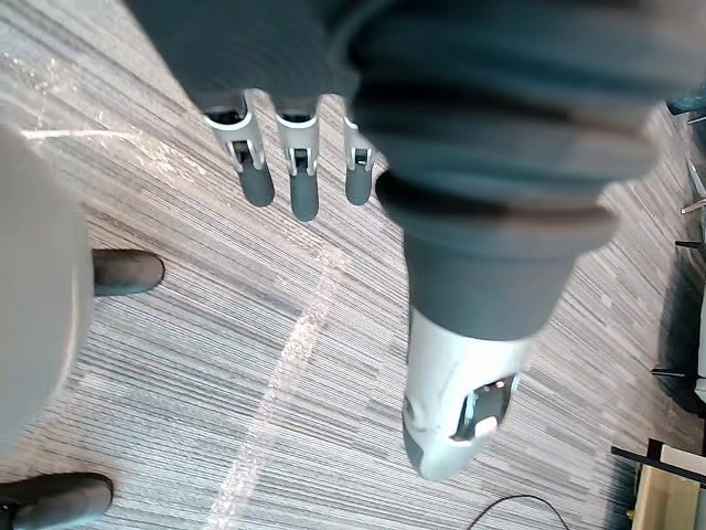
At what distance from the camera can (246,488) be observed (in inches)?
21.97

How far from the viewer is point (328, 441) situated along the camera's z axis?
2.074 feet

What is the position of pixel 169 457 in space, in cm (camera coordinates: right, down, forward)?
(-29.0, 28.0, 50.6)

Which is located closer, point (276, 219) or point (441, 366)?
point (441, 366)

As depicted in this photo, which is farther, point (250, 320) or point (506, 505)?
point (506, 505)

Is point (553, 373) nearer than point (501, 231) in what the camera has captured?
No

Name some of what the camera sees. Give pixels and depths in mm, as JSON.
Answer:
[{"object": "striped grey floor", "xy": [276, 366], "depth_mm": 589}]

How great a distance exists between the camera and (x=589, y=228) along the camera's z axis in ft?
0.22

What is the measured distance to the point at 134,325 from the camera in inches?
19.16

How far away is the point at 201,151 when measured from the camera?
0.54 m

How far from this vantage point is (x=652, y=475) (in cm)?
110.1

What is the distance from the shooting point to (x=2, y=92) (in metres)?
0.41

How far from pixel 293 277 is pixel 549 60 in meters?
0.59

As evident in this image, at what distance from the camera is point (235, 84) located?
8.0cm

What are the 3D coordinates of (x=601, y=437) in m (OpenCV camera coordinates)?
(0.781, 0.540, 1.092)

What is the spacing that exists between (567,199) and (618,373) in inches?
56.86

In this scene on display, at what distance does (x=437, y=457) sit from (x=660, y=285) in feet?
5.68

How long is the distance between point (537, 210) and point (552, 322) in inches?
42.88
